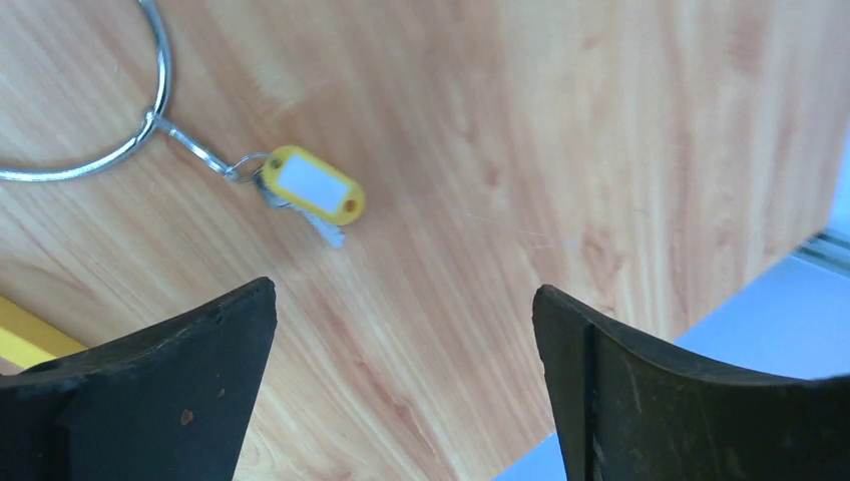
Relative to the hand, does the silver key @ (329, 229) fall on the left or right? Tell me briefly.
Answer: The silver key @ (329, 229)? left.
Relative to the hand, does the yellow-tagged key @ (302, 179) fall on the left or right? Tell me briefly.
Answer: The yellow-tagged key @ (302, 179)? left.
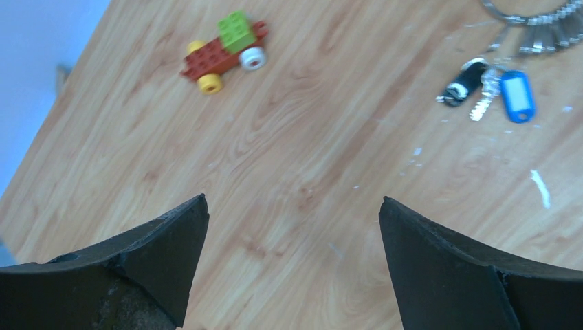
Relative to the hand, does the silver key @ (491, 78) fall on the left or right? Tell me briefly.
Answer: The silver key @ (491, 78)? right.
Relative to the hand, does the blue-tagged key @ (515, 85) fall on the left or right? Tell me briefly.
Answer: The blue-tagged key @ (515, 85)? right.
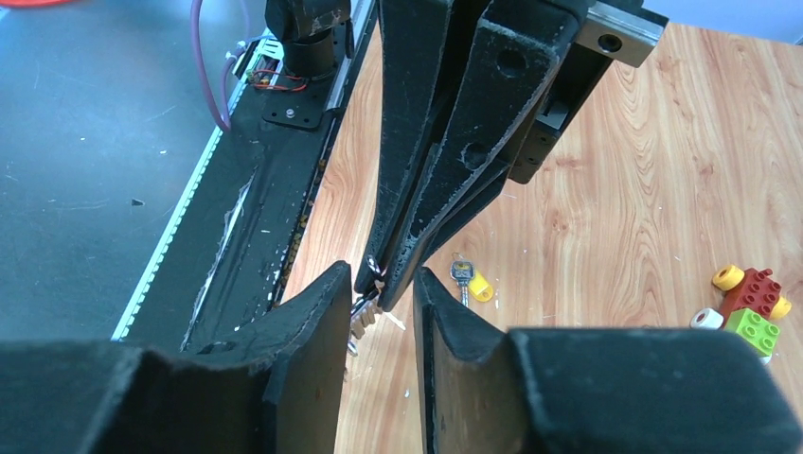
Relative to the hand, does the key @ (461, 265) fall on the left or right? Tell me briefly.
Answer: The key @ (461, 265)? right.
